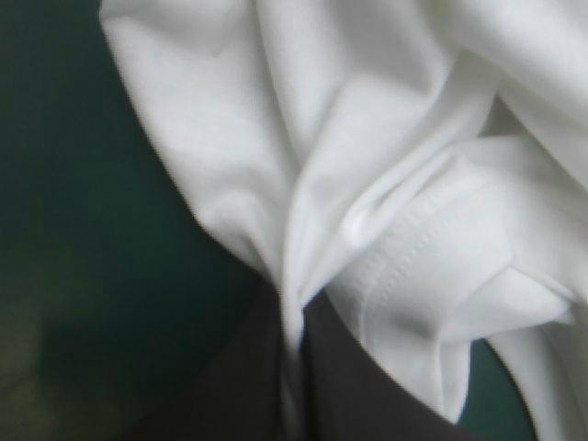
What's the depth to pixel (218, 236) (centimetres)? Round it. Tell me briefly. The distance between the lens and pixel (218, 236) is 12 centimetres.
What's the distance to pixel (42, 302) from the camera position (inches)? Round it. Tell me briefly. Pixel (42, 302) is at a depth of 5 inches.
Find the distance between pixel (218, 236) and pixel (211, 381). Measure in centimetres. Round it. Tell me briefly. The distance from pixel (218, 236) to pixel (211, 381) is 5 centimetres.
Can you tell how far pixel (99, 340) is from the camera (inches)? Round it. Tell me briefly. Measured from the camera, pixel (99, 340) is 5 inches away.
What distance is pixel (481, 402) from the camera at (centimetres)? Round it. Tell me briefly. The camera is separated from pixel (481, 402) by 14 centimetres.
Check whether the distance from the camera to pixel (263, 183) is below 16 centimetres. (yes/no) yes
